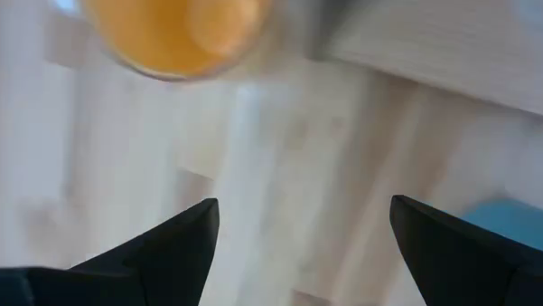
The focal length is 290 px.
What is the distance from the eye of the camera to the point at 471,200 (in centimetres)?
23.2

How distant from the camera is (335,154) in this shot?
23.3 cm

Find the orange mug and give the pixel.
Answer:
(173, 29)

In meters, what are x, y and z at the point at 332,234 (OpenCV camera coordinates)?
(0.052, 0.069, 0.249)

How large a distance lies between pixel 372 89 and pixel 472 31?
7.1 centimetres

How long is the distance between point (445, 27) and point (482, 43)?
0.074ft

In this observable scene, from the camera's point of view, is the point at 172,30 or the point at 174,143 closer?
the point at 172,30

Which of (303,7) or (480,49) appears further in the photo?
(303,7)

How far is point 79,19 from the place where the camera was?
0.227 meters

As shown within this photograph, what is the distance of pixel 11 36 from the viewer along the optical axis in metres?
0.233

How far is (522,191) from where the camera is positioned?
22.7cm

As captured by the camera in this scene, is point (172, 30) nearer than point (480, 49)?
Yes

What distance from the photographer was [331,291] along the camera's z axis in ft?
0.856

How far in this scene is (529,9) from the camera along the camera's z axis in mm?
156

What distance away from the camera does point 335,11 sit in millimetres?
209

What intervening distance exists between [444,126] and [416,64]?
77 millimetres

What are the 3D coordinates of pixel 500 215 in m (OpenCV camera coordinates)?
(0.187, 0.051, 0.233)

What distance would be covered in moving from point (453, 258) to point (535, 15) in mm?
164
